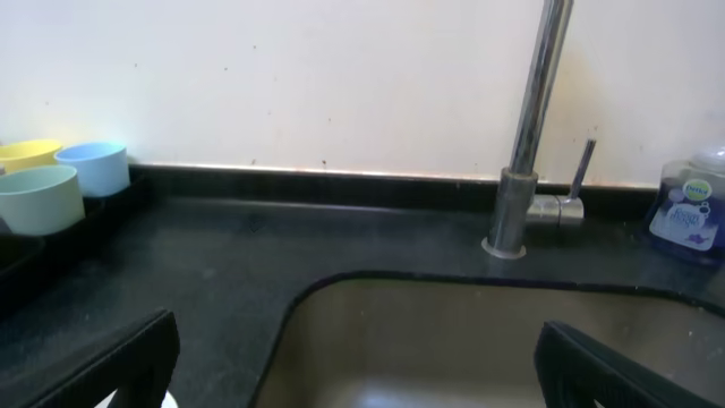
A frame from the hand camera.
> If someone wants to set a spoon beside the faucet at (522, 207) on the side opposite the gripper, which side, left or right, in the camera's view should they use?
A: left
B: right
B
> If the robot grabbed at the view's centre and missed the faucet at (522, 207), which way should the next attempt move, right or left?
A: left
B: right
B
